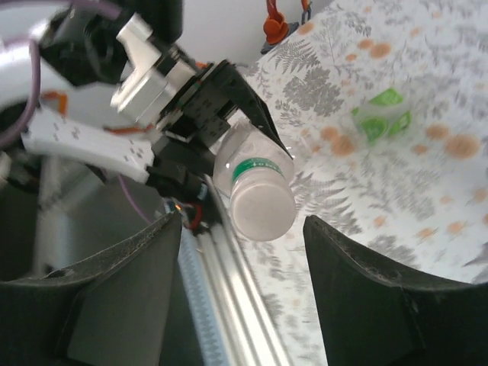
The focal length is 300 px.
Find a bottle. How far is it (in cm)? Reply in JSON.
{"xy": [253, 171], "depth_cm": 18.9}
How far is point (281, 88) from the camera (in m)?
0.681
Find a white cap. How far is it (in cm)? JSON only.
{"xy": [263, 209], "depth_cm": 17.4}
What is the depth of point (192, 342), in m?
0.513
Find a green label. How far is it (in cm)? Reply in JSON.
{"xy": [389, 98], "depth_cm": 46.6}
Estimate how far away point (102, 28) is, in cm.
27.4
